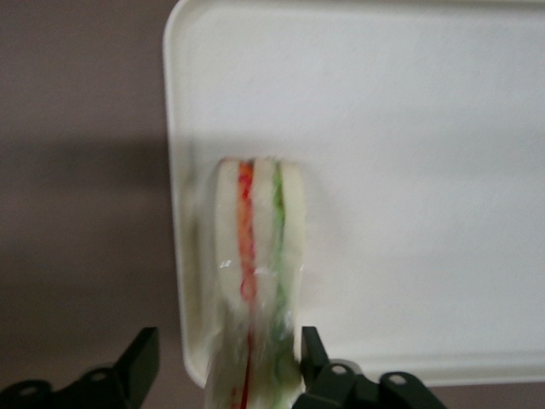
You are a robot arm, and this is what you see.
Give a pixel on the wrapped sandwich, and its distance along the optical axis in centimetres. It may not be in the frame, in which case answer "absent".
(255, 239), 16 cm

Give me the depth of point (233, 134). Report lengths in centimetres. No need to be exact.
21 cm.

